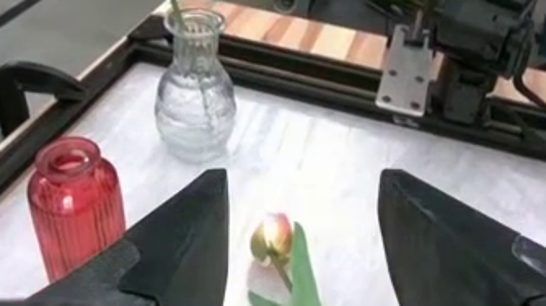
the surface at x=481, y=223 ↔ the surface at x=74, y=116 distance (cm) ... 48.9
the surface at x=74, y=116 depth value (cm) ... 51.2
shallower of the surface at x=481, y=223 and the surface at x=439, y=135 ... surface at x=481, y=223
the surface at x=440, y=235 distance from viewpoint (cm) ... 8.0
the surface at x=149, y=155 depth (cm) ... 49.4
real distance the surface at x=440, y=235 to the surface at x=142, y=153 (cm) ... 43.8
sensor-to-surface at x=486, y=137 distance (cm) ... 53.8
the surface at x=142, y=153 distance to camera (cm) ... 49.3
